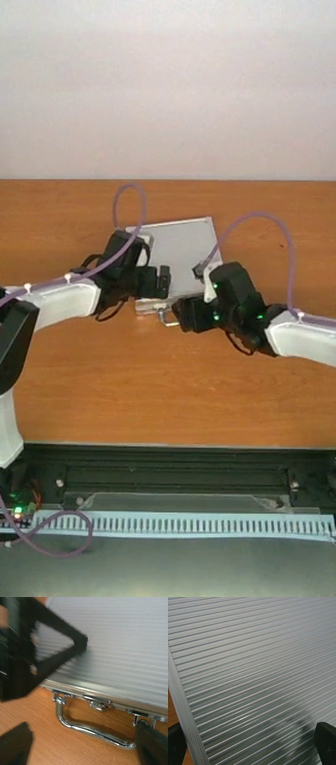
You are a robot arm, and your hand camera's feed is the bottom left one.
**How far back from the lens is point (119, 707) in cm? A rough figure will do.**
15 cm

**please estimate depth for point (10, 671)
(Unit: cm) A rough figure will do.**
8 cm

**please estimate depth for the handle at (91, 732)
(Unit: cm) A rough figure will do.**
16 cm

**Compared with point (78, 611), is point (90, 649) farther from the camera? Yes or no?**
no

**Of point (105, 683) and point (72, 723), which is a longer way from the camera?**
point (72, 723)

